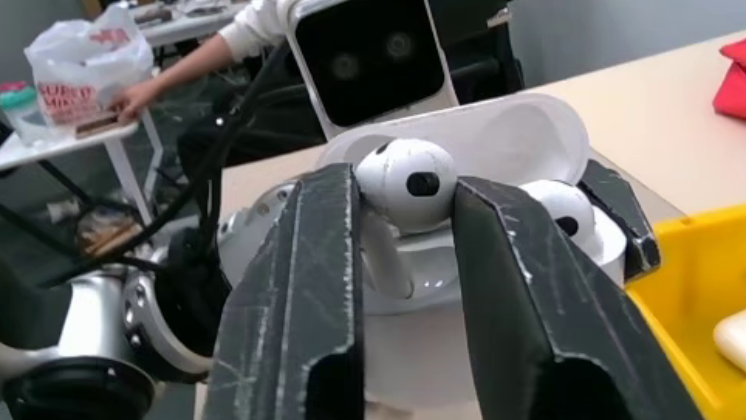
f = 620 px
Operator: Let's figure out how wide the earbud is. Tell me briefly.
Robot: 1.5 centimetres
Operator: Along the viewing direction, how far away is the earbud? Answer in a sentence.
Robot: It's 9.8 centimetres away.
